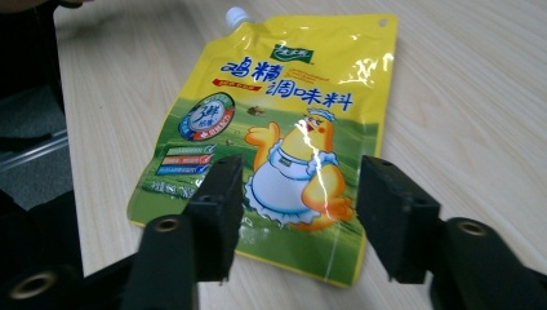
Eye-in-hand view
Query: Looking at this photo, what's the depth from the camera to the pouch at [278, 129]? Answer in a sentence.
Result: The distance between the lens and the pouch at [278, 129] is 17.2 centimetres.
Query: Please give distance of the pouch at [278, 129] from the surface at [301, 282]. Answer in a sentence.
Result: The distance separating the pouch at [278, 129] and the surface at [301, 282] is roughly 8.7 centimetres.
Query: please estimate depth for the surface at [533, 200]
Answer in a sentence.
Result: The distance from the camera to the surface at [533, 200] is 15.8 centimetres.
